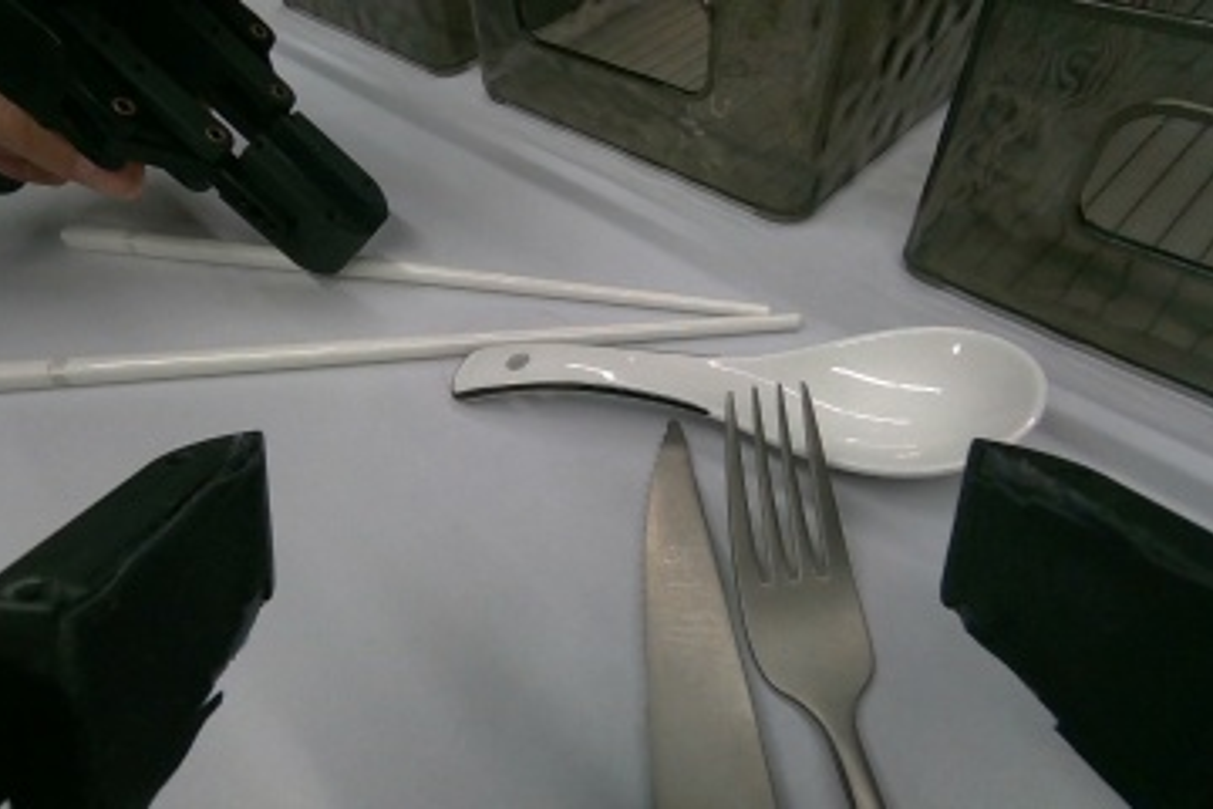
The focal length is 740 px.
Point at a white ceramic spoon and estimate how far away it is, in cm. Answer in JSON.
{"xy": [918, 389], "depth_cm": 16.6}
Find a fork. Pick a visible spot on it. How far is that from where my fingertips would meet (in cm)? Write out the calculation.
Where the fingertips would meet: at (589, 446), depth: about 11.2 cm
Fork: at (803, 615), depth: about 14.5 cm
Ahead = object depth - fingertip depth = 14.5 - 11.2 = 3.3 cm
Right of the fingertips: about 4.5 cm
Down from the fingertips: about 3.5 cm
Straight-line distance = sqrt(ahead^2 + right^2 + down^2) = sqrt(3.3^2 + 4.5^2 + 3.5^2) = 6.6 cm
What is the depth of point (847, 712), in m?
0.13
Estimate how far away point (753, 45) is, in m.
0.20
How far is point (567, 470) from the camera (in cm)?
17.7
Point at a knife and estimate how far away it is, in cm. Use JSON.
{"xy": [709, 756], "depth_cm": 13.1}
